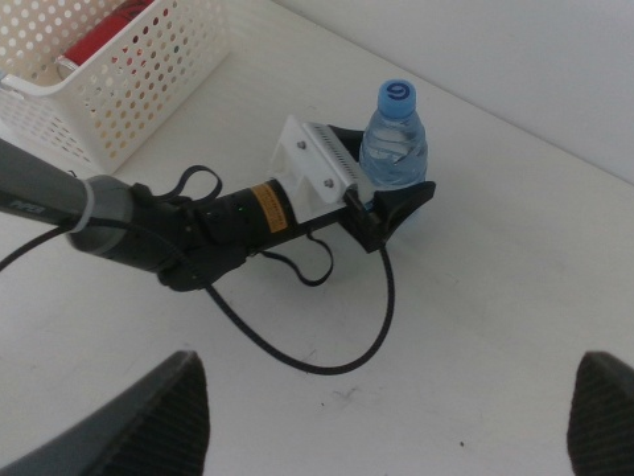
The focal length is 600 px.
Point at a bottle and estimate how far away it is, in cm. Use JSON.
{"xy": [394, 143], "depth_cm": 52.5}
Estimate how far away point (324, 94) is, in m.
0.731
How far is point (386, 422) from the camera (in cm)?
53.0
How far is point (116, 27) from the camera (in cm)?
73.9
